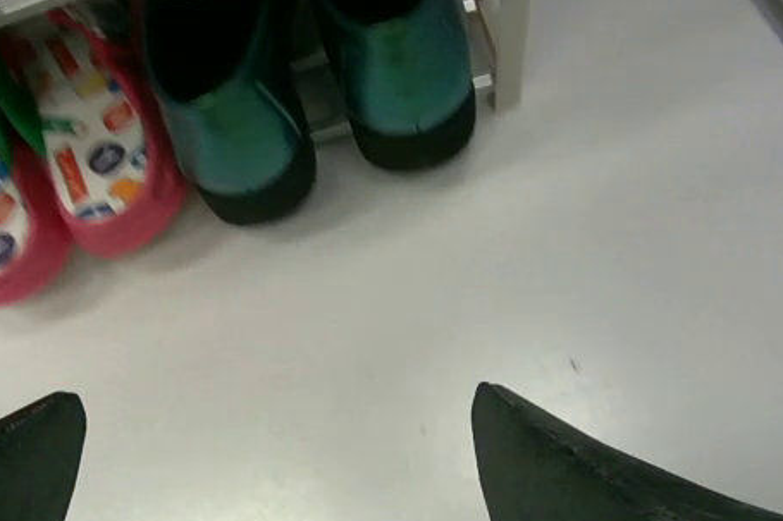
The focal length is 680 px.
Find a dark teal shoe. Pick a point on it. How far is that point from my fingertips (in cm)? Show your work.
Where the fingertips would meet: pixel (275, 406), depth ≈ 14.9 cm
Dark teal shoe: pixel (393, 30), depth ≈ 31.1 cm
Forward = object depth - fingertip depth = 31.1 - 14.9 = 16.2 cm
Right of the fingertips ≈ 4.8 cm
Down from the fingertips ≈ -15.1 cm
Distance = √(forward² + right² + down²) = √(16.2² + 4.8² + (-15.1)²) = 22.7 cm
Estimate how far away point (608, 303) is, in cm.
38.3
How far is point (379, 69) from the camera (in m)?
0.332
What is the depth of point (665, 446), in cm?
35.4
